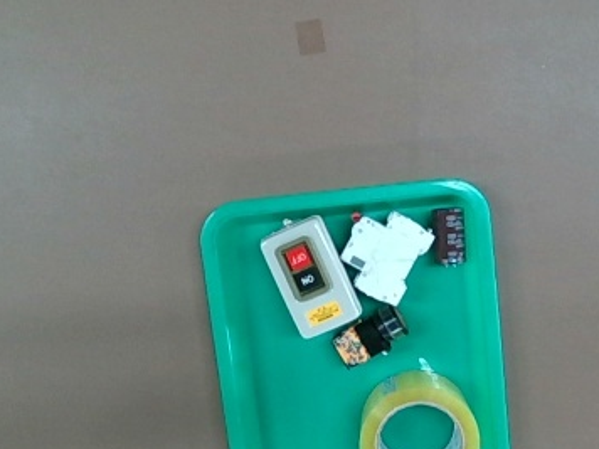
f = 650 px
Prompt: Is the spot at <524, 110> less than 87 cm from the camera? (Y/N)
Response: Y.

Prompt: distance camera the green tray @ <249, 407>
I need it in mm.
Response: 626 mm.

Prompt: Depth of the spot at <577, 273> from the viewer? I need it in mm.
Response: 596 mm.

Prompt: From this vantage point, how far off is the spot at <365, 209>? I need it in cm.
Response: 60.1 cm.

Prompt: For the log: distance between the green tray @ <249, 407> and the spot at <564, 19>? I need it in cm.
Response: 46.6 cm.

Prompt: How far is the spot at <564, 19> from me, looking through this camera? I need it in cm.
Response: 57.9 cm.

